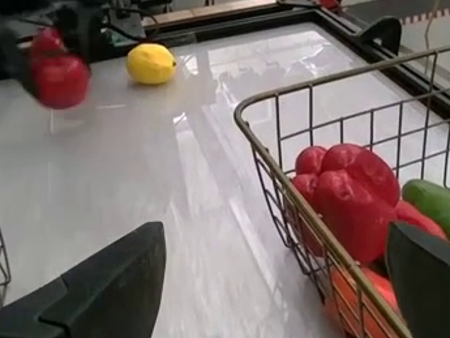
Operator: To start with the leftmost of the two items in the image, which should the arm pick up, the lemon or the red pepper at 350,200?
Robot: the lemon
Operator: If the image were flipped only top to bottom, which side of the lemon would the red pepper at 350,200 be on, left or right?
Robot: right
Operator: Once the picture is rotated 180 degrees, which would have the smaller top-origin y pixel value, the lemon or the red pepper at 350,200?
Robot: the red pepper
